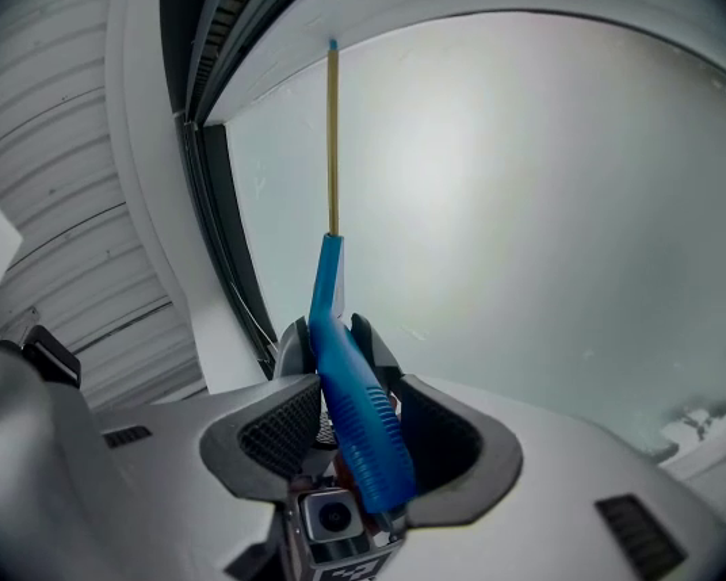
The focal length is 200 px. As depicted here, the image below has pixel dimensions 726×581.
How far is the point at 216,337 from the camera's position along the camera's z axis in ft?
2.95

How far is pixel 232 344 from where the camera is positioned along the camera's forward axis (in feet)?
2.89

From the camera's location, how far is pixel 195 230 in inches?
36.17

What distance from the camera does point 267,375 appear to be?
2.431ft

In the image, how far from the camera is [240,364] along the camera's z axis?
802mm

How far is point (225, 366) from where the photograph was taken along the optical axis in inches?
31.00

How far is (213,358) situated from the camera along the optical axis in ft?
2.66
